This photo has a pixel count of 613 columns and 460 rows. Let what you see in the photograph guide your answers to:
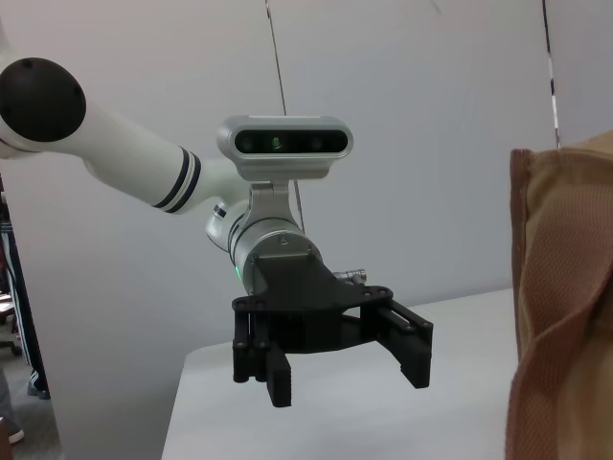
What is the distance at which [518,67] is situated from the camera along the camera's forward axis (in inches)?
33.96

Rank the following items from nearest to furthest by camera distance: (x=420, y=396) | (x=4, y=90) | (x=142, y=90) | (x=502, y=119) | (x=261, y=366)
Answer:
(x=261, y=366), (x=4, y=90), (x=420, y=396), (x=142, y=90), (x=502, y=119)

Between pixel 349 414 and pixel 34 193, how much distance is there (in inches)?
20.49

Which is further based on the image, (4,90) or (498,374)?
(498,374)

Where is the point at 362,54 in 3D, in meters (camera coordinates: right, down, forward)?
(0.070, -0.249, 0.820)

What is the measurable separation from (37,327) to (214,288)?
243 mm

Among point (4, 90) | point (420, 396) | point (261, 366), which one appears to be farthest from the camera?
point (420, 396)

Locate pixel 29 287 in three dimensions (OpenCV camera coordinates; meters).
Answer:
(-0.386, 0.077, 0.797)

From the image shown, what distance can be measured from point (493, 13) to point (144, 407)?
2.481ft

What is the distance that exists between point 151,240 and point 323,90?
1.042 feet

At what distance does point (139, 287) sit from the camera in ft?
2.664

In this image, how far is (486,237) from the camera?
88.4cm

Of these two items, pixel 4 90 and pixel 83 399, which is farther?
pixel 83 399

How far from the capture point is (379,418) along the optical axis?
0.519 metres

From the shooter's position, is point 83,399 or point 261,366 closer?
point 261,366

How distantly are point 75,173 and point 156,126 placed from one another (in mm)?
125

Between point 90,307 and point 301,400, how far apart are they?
14.78 inches

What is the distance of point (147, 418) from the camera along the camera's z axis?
834mm

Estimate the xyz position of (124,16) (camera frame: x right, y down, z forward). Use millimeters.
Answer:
(-246, -279, 761)

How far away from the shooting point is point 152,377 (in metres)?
0.828

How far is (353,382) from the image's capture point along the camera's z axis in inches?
23.91

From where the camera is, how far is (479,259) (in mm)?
885

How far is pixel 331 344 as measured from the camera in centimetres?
31.6
